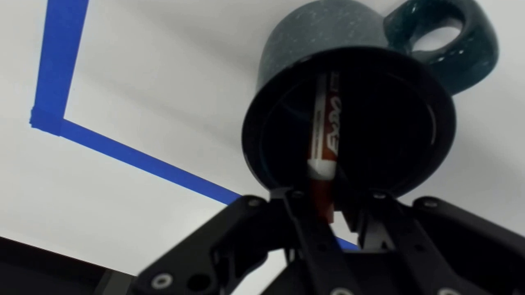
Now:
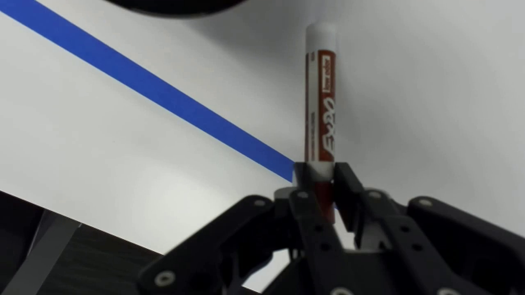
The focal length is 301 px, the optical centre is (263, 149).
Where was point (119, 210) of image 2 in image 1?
hidden
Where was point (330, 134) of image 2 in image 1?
moved
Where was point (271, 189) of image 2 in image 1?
hidden
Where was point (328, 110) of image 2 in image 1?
moved
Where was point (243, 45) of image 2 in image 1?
hidden
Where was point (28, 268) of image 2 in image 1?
out of view
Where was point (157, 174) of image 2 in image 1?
hidden
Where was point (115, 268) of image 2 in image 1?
out of view
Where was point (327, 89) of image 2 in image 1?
moved
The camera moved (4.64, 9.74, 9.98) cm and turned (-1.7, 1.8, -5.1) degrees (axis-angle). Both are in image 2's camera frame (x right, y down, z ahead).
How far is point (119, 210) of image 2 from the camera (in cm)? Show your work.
In image 1: hidden, so can't triangulate
Depth ≈ 34.5 cm
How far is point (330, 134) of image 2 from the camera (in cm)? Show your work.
In image 1: it moved, so can't triangulate
Depth ≈ 16.5 cm
